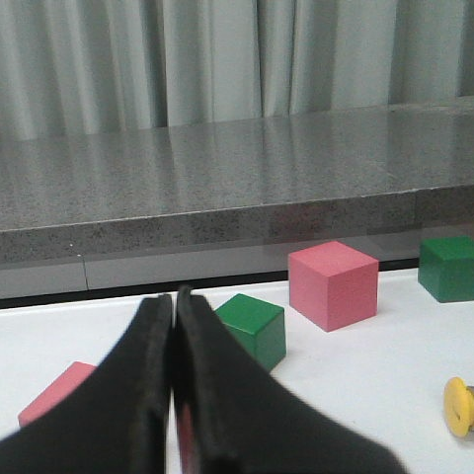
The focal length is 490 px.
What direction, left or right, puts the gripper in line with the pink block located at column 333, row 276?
Right

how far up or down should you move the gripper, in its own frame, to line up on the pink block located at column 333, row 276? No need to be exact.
Down by 133 mm

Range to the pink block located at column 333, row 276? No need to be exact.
441 mm

